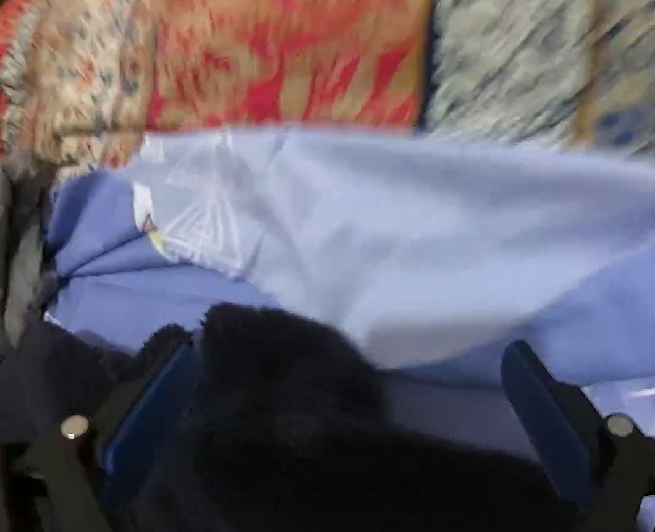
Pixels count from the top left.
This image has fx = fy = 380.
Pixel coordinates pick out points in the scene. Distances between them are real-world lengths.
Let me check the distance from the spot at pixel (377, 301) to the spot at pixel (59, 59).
412 mm

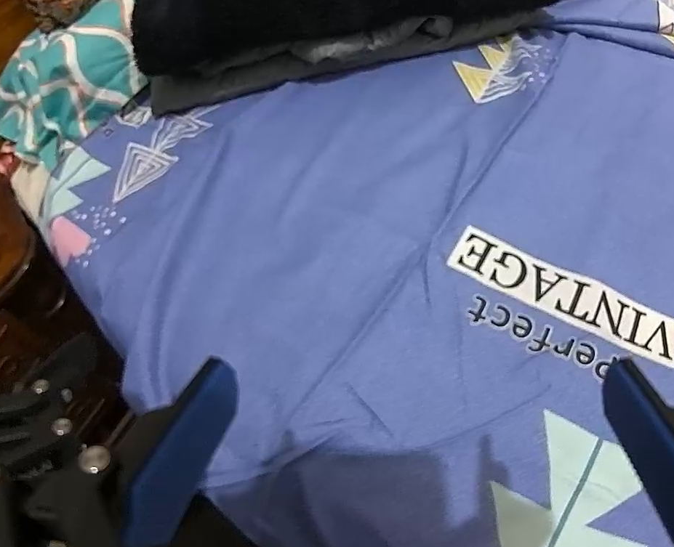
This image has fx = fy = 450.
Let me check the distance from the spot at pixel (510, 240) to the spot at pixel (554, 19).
329 mm

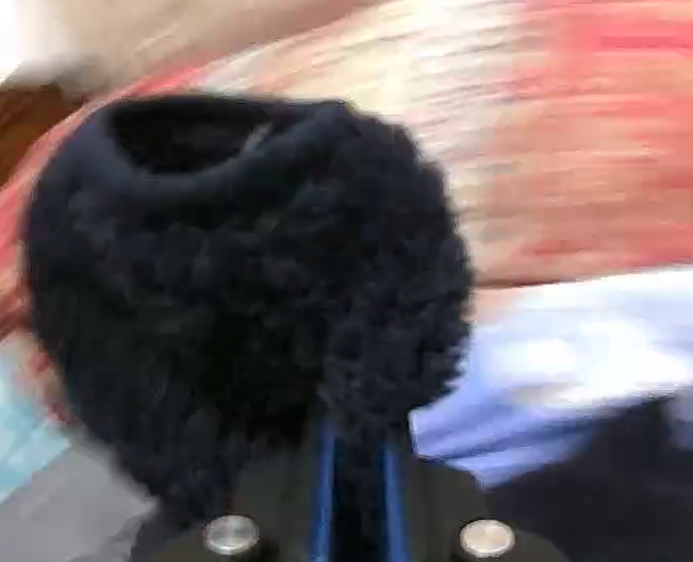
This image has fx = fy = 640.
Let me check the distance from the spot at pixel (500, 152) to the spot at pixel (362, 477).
398 mm

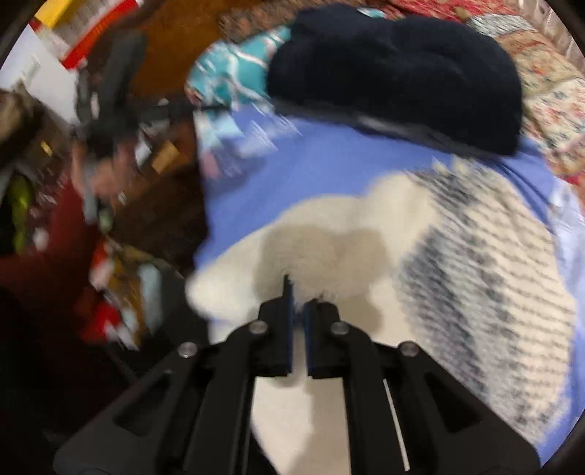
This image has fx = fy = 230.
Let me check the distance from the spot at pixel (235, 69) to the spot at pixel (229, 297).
493 mm

